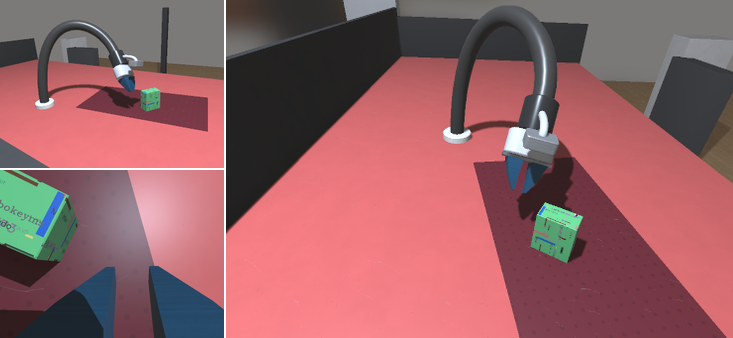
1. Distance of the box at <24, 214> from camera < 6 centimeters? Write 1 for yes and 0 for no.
0
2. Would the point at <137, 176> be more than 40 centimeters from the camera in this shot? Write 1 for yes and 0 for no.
0
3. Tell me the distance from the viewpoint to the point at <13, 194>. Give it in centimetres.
10.6
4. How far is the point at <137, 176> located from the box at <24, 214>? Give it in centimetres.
14.1
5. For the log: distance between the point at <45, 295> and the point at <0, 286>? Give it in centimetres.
4.2
